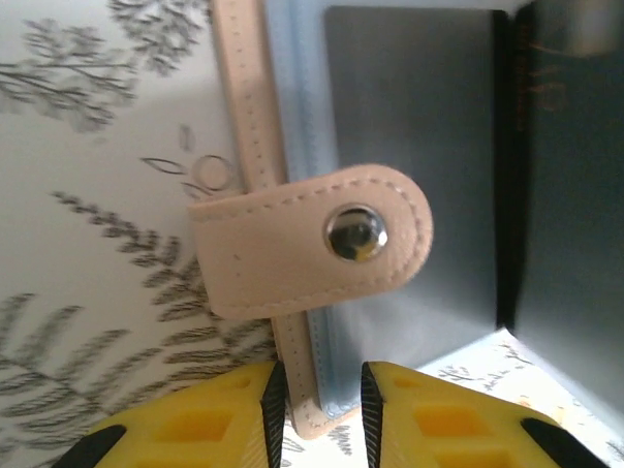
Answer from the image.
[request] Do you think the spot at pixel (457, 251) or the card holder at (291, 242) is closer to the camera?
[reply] The card holder at (291, 242).
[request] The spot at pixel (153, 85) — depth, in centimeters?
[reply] Approximately 7.5 centimeters.
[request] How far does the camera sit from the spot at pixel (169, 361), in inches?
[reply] Approximately 3.4 inches.
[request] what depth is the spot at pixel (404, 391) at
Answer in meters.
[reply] Approximately 0.073 meters.
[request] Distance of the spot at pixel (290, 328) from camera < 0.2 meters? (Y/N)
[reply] Y.
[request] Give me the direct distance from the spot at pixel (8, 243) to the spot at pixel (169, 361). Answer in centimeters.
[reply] Approximately 3.7 centimeters.
